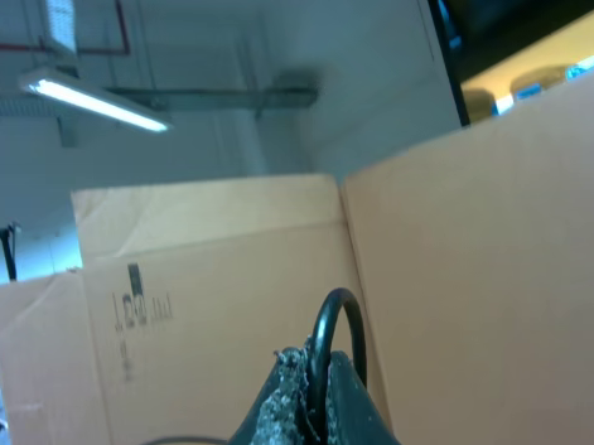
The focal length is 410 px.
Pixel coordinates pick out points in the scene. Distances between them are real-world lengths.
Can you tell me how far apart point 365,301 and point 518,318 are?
17.13 inches

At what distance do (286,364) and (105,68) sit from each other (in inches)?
157.26

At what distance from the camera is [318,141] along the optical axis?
4049mm

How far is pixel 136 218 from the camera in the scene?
91.7 cm

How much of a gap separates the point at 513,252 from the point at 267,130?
3.774 metres

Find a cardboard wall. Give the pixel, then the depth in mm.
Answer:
(530, 222), 617 mm

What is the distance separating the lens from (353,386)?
2.85 inches

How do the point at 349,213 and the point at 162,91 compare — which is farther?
the point at 162,91

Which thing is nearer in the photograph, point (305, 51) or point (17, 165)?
point (17, 165)

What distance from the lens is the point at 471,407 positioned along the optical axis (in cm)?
78.1

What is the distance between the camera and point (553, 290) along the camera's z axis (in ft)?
1.968

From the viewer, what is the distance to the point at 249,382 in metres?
0.956

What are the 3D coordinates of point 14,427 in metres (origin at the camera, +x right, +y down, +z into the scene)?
(-0.517, 0.378, 0.784)

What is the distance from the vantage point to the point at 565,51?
204.1cm

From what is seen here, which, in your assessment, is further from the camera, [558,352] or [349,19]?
[349,19]

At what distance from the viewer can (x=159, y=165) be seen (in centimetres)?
379.3

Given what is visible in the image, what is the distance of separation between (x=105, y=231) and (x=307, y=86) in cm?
349.6

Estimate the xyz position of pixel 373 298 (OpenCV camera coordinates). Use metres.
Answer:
(0.193, 0.188, 1.008)
